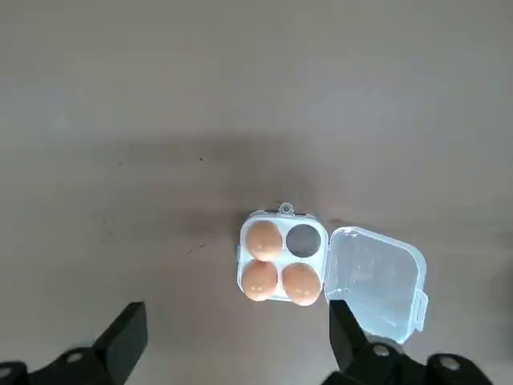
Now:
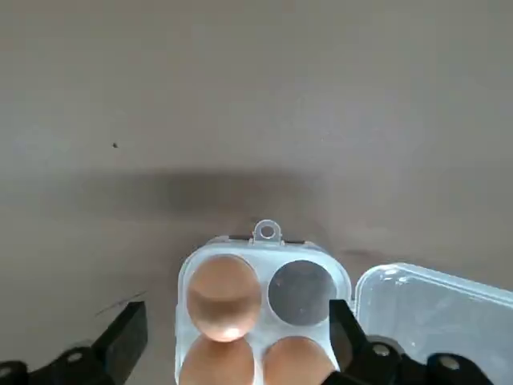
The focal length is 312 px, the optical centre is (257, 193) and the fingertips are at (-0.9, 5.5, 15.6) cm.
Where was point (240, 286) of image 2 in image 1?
[271, 236]
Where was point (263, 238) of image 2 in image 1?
[284, 212]
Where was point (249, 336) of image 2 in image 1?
[276, 261]
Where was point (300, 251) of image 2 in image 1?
[303, 219]
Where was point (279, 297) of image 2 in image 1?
[291, 242]
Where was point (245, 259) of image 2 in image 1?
[274, 223]
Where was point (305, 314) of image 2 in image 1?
[305, 251]
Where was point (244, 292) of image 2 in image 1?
[273, 239]
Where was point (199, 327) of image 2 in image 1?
[252, 254]
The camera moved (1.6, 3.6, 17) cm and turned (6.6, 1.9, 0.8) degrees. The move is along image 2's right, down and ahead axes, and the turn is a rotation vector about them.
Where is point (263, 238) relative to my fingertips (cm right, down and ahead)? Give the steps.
Match in image 1: (284, 212)
Lens distortion: small, but the shift is too small to rely on once the turn is undone
Depth by eye ≈ 18.8 cm
Right of the camera = (x - centre x) × depth / focal length = (263 - 257) × 18.8 / 312 = 0.4 cm
Down from the camera = (y - centre y) × depth / focal length = (238 - 193) × 18.8 / 312 = 2.7 cm
From the fingertips = (right, down, depth) - fingertips = (0.4, 2.7, 18.8) - (-0.9, 5.5, 15.6) = (1.3, -2.8, 3.2) cm
Between the fingers? no
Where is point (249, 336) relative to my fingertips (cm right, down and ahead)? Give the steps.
Match in image 1: (276, 261)
Lens distortion: small, but the shift is too small to rely on once the turn is undone
Depth by eye ≈ 18.8 cm
Right of the camera = (x - centre x) × depth / focal length = (249 - 257) × 18.8 / 312 = -0.5 cm
Down from the camera = (y - centre y) × depth / focal length = (336 - 193) × 18.8 / 312 = 8.6 cm
From the fingertips = (right, down, depth) - fingertips = (-0.5, 8.6, 18.8) - (-0.9, 5.5, 15.6) = (0.4, 3.1, 3.2) cm
Between the fingers? no
